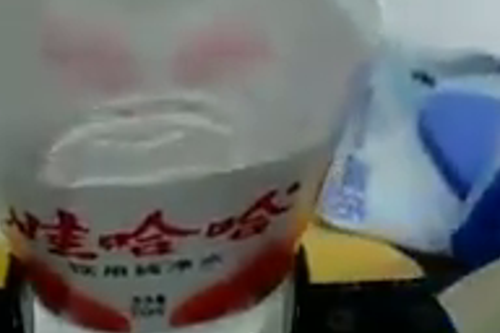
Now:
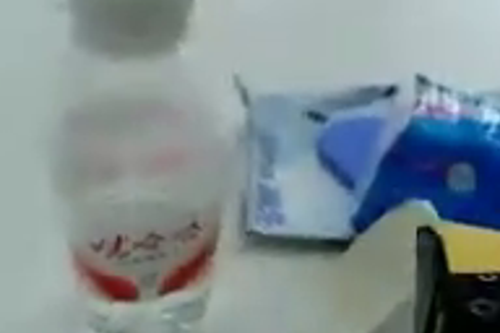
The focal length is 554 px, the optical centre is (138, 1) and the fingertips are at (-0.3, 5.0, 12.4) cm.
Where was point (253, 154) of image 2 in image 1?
[350, 113]
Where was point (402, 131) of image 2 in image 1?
out of view
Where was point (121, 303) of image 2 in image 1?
out of view
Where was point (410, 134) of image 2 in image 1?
out of view
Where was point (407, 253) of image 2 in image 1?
out of view
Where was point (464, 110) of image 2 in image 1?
out of view
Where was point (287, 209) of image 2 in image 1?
[372, 197]
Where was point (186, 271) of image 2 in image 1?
[226, 292]
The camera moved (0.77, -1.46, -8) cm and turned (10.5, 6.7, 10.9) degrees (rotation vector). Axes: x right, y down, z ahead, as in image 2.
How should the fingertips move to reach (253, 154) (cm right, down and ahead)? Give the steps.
Match in image 1: (350, 113)
Lens distortion: too large to triangulate
Estimated depth: about 28.4 cm
Right of the camera: about 6.2 cm
Down from the camera: about 8.2 cm
From the fingertips = (right, down, depth) - fingertips = (6.2, 8.2, 28.4) - (-0.3, 5.0, 12.4) = (6.5, 3.2, 16.0) cm
Between the fingers? no
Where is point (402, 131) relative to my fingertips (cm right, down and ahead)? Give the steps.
Match in image 1: out of view, so can't triangulate
Estimated depth: about 24.3 cm
Right of the camera: about 12.8 cm
Down from the camera: about 6.3 cm
From the fingertips = (right, down, depth) - fingertips = (12.8, 6.3, 24.3) - (-0.3, 5.0, 12.4) = (13.1, 1.3, 11.9) cm
Between the fingers? no
